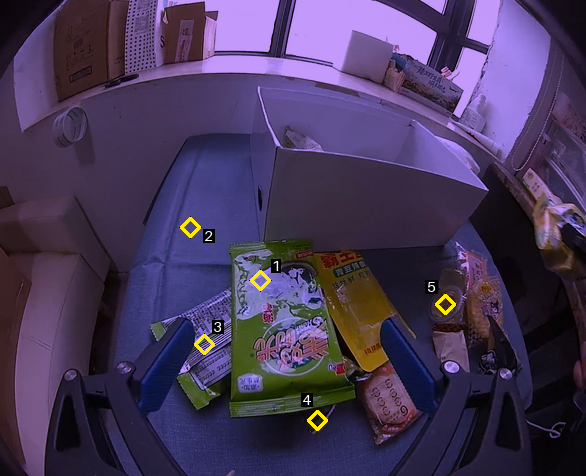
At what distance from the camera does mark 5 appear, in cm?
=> 20.2 cm
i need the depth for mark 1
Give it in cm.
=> 17.4 cm
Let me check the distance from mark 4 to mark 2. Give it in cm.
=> 22.6 cm
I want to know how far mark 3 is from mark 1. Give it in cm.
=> 6.8 cm
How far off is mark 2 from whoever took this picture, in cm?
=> 23.7 cm
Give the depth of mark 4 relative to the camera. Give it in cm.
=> 11.6 cm
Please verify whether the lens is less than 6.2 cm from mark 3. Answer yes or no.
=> No
